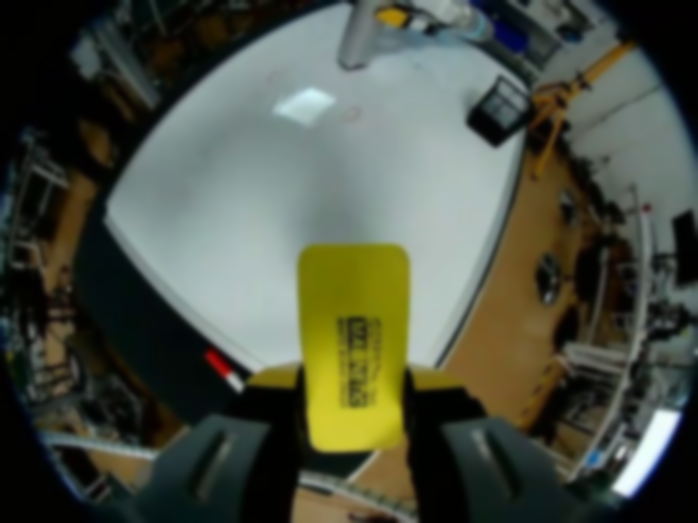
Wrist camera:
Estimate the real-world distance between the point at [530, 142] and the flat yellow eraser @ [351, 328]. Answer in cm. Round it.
225
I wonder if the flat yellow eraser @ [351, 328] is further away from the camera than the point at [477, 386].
no
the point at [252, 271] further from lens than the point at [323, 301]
yes
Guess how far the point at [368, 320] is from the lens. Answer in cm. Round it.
9
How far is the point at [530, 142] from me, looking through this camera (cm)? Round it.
133
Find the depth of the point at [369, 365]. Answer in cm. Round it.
9
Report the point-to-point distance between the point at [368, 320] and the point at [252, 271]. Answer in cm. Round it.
19
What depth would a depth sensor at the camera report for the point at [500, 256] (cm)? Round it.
118
